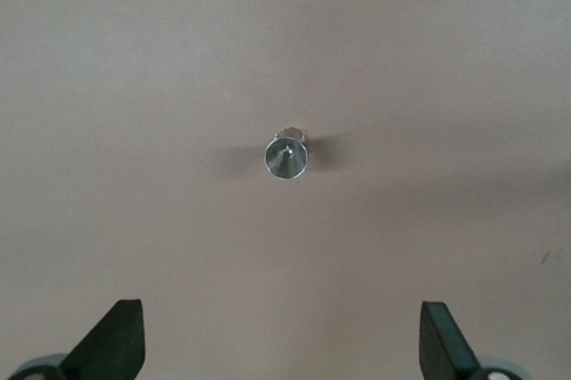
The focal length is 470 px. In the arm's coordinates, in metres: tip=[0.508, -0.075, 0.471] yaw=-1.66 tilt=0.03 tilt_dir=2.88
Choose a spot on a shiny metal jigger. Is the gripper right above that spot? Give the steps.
Shiny metal jigger: at (287, 149)
Where the gripper would land: (305, 160)
Gap right in the picture ≈ -0.023 m
Gap up in the picture ≈ 0.016 m
Picture right, in the arm's axes = (cos(yaw), sin(yaw)) = (cos(-1.66), sin(-1.66)) = (-0.089, -0.996)
Picture up, in the arm's axes = (-sin(yaw), cos(yaw)) = (0.996, -0.089)
Move = gap right * picture right + gap up * picture up = -0.023 * (-0.089, -0.996) + 0.016 * (0.996, -0.089) = (0.018, 0.021) m
Goal = tip + move = (0.508, -0.075) + (0.018, 0.021) = (0.526, -0.054) m
Length of the move = sqrt(0.018^2 + 0.021^2) = 0.028 m
Lined up (within 0.02 m)? 0.028 >= 0.02, so no
